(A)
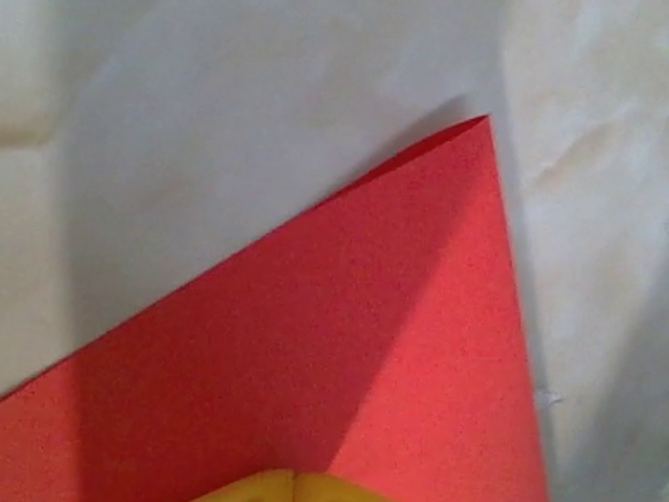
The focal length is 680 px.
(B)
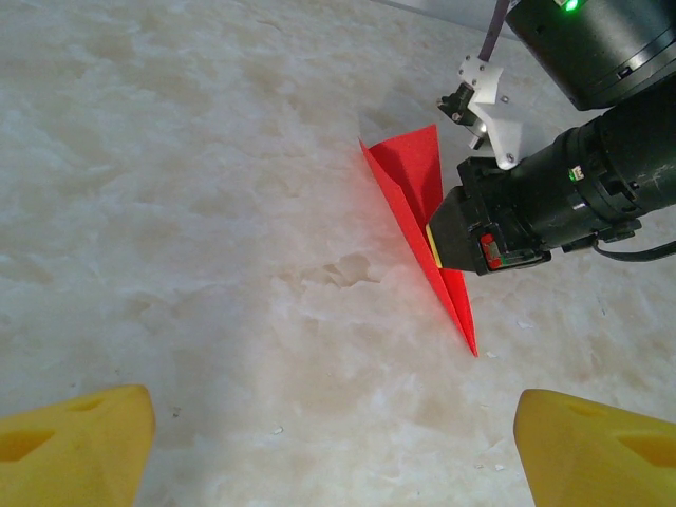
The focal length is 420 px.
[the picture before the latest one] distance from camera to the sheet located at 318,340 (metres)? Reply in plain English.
0.088 m.
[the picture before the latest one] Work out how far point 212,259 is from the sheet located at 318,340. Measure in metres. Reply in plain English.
About 0.019 m apart.
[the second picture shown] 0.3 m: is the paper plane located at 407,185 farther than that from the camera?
yes
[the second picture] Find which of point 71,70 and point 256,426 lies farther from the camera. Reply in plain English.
Farther: point 71,70
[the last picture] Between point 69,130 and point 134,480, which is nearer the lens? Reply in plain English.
Point 134,480.
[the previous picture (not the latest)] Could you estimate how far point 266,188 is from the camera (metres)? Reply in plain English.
Around 0.080 m.
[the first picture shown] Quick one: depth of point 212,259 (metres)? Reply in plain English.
Depth: 0.078 m.
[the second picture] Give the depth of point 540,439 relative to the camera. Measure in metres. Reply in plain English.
Approximately 0.085 m.
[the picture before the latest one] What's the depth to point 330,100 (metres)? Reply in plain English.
Estimated at 0.083 m.
